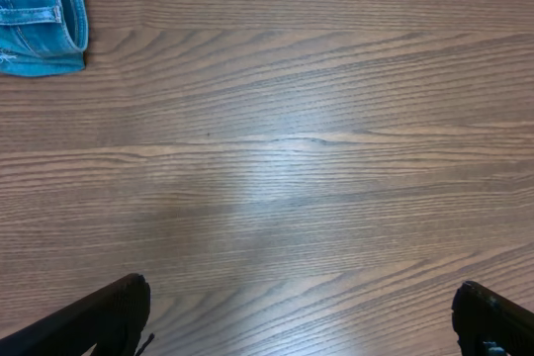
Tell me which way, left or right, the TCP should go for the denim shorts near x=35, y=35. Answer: left
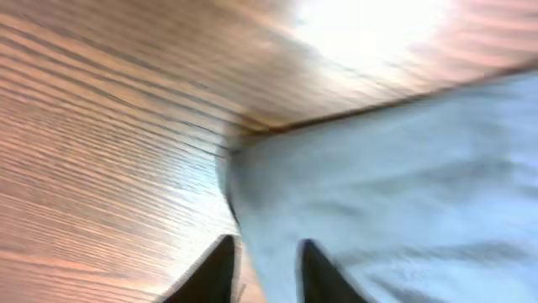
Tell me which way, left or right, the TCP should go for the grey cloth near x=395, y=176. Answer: right
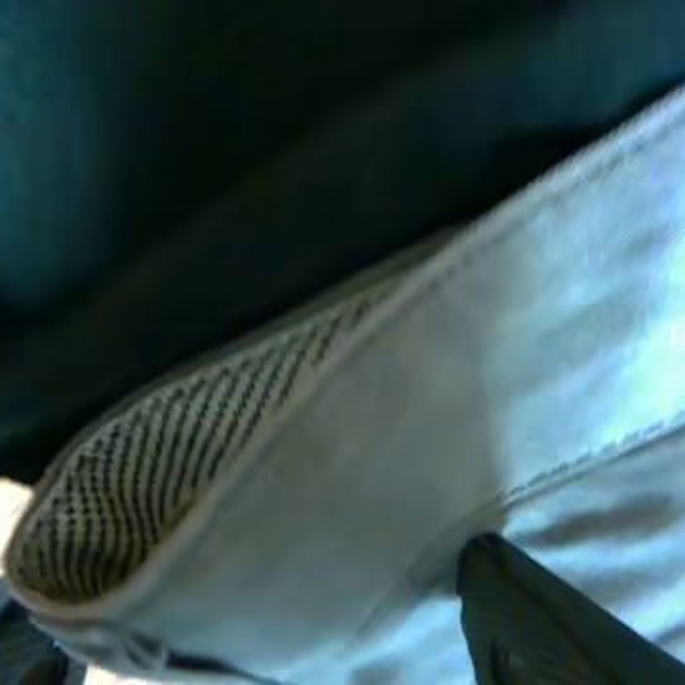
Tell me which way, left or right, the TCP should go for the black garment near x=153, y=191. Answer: left
